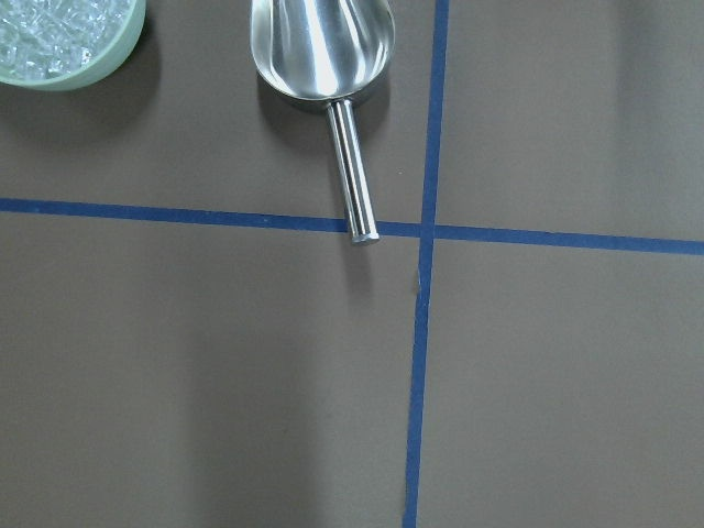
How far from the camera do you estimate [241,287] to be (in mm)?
370

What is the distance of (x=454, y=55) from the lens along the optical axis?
0.38 meters

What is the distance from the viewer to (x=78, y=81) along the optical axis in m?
0.33

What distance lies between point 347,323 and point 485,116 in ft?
0.60

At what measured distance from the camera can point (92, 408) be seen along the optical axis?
0.37m

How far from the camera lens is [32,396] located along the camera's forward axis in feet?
1.21

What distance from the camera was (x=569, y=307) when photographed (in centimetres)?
36.7

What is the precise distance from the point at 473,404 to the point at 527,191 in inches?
6.25

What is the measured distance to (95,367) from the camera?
36.8cm

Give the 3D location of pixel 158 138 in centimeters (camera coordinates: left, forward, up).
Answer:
(14.3, 37.5, 9.2)

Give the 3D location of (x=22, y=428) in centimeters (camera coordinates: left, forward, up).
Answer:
(23.9, 36.7, -12.0)

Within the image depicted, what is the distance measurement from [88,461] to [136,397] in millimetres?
57

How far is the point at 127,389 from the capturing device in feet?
1.21

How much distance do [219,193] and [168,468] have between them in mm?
202

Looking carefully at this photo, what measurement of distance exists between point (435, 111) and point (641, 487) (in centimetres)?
30.9

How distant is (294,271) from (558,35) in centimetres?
26.1

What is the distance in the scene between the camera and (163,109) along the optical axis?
14.78 inches

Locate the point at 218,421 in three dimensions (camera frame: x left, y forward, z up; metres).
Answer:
(0.097, 0.366, -0.115)
